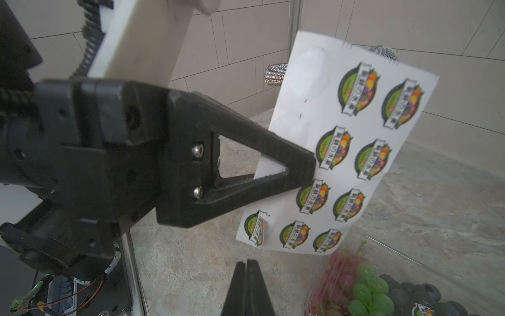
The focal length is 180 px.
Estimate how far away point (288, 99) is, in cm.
9.6
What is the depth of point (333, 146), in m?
0.100
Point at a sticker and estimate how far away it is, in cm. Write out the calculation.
Pixel: (358, 83)
Endpoints: (340, 82), (374, 95)
Apparent size = sqrt((374 - 340)^2 + (95 - 82)^2) = 36 px
True size ≈ 1.8 cm
Depth = focal length * true size / apparent size = 180 * 1.8 / 36 = 9.0 cm
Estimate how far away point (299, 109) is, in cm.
9.6
